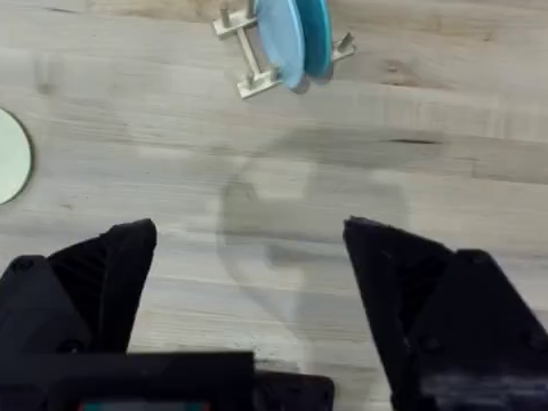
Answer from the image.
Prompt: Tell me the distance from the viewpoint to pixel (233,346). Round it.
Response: 48cm

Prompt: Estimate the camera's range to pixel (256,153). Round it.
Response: 46cm

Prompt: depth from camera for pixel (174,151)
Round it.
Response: 45cm

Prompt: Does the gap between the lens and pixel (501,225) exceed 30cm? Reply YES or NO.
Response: YES

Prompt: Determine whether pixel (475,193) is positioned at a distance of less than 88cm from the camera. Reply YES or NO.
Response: YES

